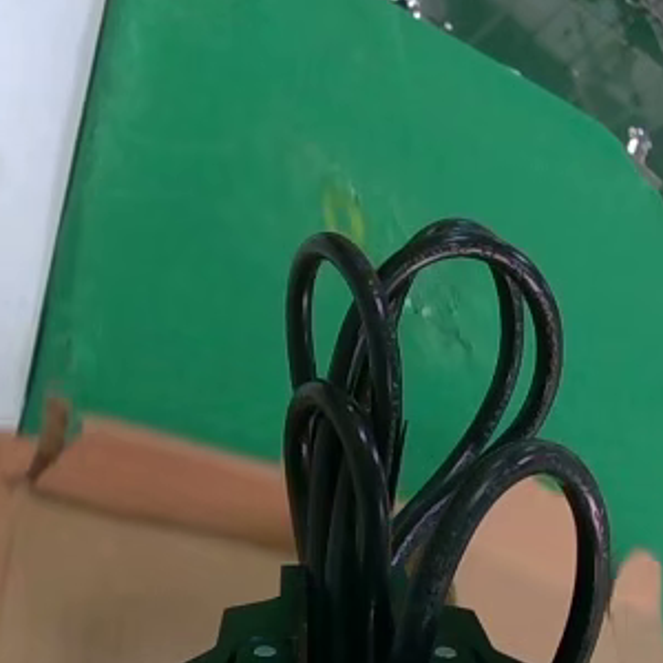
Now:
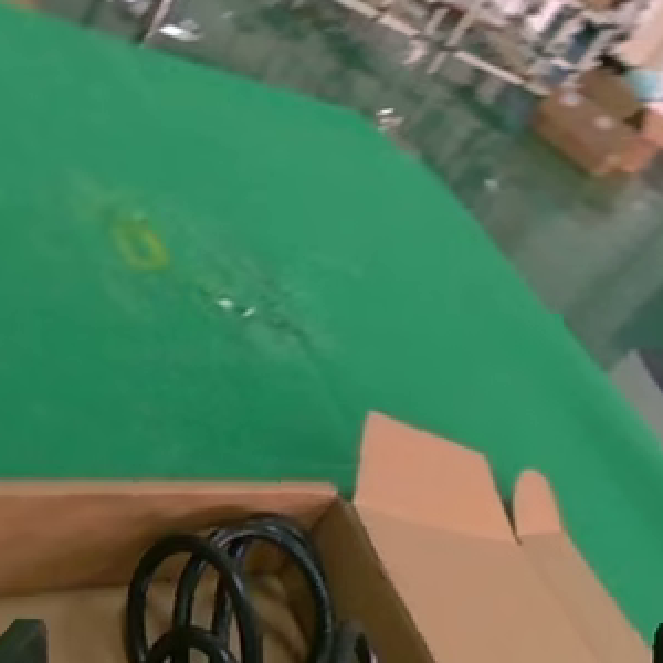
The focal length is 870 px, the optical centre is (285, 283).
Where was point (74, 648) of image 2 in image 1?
[172, 577]
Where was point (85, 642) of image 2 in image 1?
[182, 575]
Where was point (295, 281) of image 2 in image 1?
[480, 293]
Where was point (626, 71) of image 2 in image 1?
out of view
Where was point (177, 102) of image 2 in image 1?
[427, 80]
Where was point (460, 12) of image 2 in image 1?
out of view
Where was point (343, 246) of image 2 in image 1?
[542, 268]
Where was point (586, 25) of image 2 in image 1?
out of view
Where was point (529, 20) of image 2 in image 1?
out of view
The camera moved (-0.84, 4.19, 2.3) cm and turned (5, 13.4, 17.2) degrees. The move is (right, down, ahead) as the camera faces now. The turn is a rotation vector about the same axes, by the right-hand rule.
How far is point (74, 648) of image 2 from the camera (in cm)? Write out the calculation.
Match in image 1: (172, 577)
Lens distortion: small
Without the rotation = (172, 577) rotated by (-5, -13.4, -17.2) degrees = (65, 735)
Disparity in y = 735 − 648 = 87 px
Pixels from centre = 735 − 283 = 452 px
Depth = (focal length × move down − pixels from centre × move ahead) / disparity = (870 × 4.19 − 452 × 2.3) / 87 = (3645.3 − 1039.6) / 87 = 2605.7 / 87 = 30.0 cm
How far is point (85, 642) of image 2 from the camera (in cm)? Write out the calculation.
Match in image 1: (182, 575)
Lens distortion: small
Without the rotation = (182, 575) rotated by (-5, -13.4, -17.2) degrees = (75, 728)
Disparity in y = 728 − 642 = 86 px
Pixels from centre = 728 − 283 = 445 px
Depth = (focal length × move down − pixels from centre × move ahead) / disparity = (870 × 4.19 − 445 × 2.3) / 86 = (3645.3 − 1023.5) / 86 = 2621.8 / 86 = 30.5 cm
